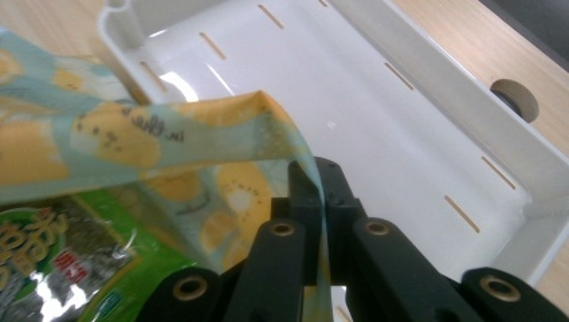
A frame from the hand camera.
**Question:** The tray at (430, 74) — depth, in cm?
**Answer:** ~24.9 centimetres

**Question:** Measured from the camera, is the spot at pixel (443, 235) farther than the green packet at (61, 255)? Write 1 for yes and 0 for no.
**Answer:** 1

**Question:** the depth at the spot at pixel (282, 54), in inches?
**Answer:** ~10.0 inches

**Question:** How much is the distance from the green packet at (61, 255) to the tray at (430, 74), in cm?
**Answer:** ~28.9 centimetres

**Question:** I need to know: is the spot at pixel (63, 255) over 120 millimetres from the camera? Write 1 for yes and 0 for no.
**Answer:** 1

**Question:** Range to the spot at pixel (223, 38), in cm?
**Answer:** ~25.1 centimetres

